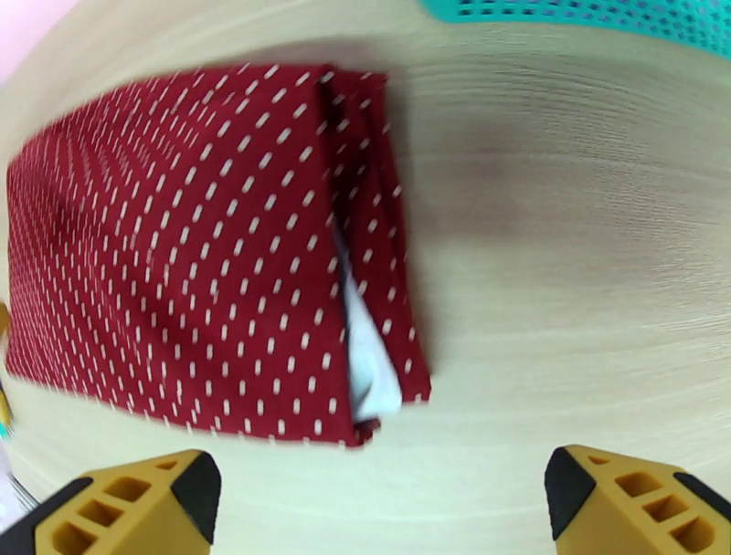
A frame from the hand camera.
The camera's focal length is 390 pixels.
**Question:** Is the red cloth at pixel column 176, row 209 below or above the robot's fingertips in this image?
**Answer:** above

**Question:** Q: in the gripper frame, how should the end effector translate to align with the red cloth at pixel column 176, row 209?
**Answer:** 9.7 centimeters left, then 4.4 centimeters up

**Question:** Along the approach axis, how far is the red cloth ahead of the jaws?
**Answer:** 10.4 centimeters

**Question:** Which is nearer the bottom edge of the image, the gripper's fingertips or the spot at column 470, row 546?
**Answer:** the spot at column 470, row 546

